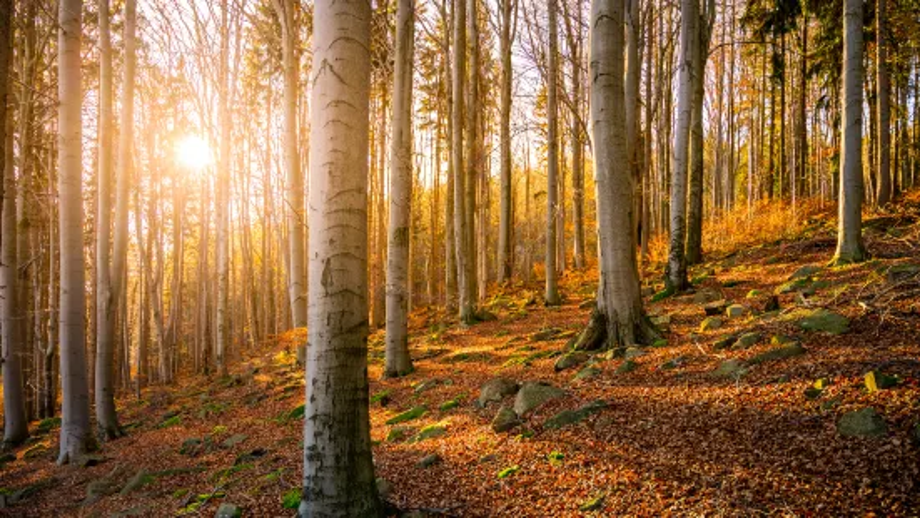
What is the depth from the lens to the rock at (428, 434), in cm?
482.6
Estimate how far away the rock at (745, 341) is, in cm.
481.6
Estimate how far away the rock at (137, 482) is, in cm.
517.0
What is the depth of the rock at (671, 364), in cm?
482.0
